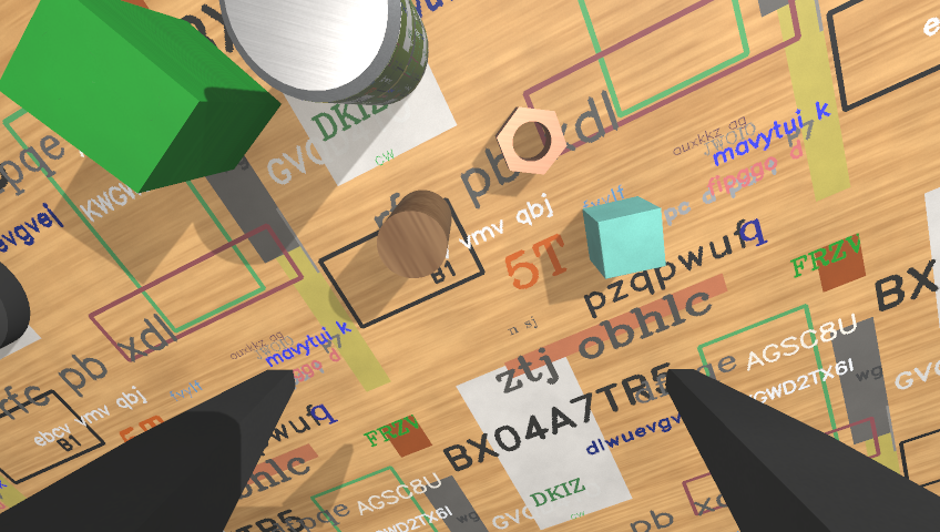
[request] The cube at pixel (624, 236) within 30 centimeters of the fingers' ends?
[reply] yes
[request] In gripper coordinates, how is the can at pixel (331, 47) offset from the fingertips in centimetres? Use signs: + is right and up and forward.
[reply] -5.4, +9.2, +7.2
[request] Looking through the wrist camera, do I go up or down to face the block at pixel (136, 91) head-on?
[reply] up
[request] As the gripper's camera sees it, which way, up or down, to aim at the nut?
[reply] up
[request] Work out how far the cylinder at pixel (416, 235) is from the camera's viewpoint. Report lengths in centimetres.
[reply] 23.9
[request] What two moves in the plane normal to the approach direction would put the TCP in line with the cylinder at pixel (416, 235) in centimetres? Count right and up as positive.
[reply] -3.5, +0.3
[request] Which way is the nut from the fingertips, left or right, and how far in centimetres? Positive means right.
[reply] +4.5
